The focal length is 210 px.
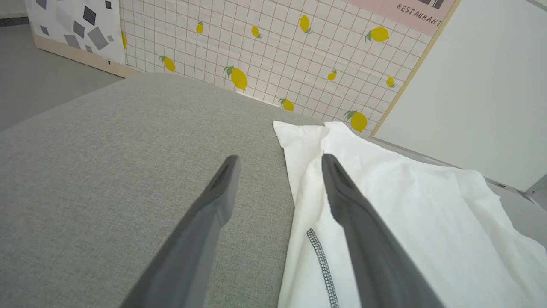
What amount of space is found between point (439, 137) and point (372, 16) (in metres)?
0.80

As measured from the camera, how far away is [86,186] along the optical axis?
209 mm

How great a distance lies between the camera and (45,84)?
2.918 ft

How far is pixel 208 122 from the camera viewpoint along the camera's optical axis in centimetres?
34.8

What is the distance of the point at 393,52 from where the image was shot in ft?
2.63

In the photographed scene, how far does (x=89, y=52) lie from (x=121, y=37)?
0.23 meters

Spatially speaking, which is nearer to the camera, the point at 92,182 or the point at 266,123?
the point at 92,182

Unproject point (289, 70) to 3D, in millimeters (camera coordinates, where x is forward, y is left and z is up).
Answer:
(911, -76, 334)

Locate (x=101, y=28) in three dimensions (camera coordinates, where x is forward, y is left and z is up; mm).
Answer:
(943, 791, 551)

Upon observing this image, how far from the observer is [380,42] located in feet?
2.60

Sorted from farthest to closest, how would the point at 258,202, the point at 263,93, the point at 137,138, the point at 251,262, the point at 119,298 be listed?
the point at 263,93, the point at 137,138, the point at 258,202, the point at 251,262, the point at 119,298

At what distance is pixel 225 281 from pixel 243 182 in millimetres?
113

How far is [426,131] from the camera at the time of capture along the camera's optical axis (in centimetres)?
112.7

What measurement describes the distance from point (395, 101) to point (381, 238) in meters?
1.00

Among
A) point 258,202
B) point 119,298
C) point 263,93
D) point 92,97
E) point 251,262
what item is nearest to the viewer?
point 119,298

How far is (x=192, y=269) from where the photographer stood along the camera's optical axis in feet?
0.20

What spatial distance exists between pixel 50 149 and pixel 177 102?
187 mm

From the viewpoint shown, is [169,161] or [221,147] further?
[221,147]

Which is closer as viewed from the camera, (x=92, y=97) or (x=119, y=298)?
(x=119, y=298)

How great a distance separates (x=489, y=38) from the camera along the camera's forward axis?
2.786ft

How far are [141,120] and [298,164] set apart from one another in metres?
0.24

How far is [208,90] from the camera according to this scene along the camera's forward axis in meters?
0.45

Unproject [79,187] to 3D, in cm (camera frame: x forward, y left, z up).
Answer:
(20.7, 19.5, -4.1)
